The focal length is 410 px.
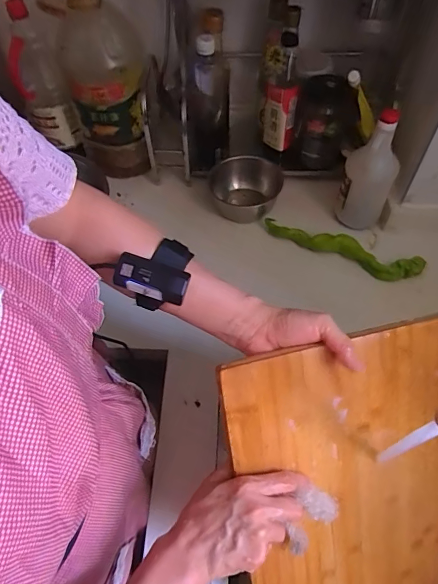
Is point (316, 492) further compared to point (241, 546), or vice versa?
point (316, 492)

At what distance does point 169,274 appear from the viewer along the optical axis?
38.2 centimetres

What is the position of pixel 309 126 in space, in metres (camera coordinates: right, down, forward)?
(0.173, -0.312, 0.808)

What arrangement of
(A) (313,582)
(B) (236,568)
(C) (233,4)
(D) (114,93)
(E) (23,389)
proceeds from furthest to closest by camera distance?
(C) (233,4)
(D) (114,93)
(A) (313,582)
(B) (236,568)
(E) (23,389)

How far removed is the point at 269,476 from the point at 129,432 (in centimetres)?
16.8

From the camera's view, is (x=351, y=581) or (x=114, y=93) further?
(x=114, y=93)

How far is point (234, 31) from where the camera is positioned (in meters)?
0.877

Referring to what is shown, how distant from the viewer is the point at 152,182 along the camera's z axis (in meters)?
0.928

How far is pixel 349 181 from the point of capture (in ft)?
2.475

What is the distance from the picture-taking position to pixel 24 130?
0.305 m

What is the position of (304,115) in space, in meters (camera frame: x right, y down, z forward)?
(0.162, -0.332, 0.808)

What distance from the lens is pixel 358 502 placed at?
46.2cm

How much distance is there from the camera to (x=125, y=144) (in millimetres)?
859

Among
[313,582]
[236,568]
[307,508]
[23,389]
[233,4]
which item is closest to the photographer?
[23,389]

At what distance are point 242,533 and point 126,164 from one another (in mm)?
769

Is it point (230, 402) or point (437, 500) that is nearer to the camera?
point (230, 402)

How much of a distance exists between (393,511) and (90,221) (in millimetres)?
488

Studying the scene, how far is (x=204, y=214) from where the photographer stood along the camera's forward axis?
939 millimetres

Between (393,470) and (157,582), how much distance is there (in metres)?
0.298

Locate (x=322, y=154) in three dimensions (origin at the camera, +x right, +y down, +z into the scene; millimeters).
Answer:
(207, -272, 843)

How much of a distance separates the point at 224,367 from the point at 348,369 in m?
0.133

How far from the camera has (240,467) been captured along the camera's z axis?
1.336 feet

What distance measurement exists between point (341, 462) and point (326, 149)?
62.1cm
